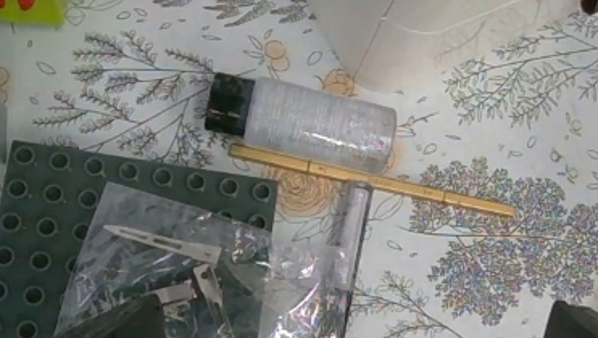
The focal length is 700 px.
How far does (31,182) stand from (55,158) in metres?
0.016

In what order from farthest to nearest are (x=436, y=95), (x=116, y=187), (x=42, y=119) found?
(x=436, y=95) > (x=42, y=119) > (x=116, y=187)

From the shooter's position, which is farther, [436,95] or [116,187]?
[436,95]

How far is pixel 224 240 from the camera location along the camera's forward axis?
0.328 m

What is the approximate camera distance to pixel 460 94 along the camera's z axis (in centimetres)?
38.3

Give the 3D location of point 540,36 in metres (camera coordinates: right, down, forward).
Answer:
(0.140, -0.077, 0.397)

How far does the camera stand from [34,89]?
35.9cm

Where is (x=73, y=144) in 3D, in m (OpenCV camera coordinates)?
(-0.110, -0.011, 0.354)

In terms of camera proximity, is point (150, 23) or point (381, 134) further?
point (150, 23)

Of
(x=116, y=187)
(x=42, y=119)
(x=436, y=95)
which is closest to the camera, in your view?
(x=116, y=187)

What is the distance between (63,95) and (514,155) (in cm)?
23.8

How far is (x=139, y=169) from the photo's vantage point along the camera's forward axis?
0.342m

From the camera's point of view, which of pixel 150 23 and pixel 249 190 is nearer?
pixel 249 190

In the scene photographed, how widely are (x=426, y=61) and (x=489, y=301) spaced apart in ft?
0.424

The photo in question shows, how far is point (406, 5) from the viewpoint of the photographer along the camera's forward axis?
287 millimetres

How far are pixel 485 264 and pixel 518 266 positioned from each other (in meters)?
0.019

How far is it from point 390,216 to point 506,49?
12.1 centimetres

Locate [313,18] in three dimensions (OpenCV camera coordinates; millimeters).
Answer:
(9, -81, 384)

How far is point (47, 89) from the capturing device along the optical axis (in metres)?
0.360

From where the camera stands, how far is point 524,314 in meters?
0.357

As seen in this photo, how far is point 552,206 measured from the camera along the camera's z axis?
37.3 cm

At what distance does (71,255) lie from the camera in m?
0.328

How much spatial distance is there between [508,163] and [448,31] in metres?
0.102
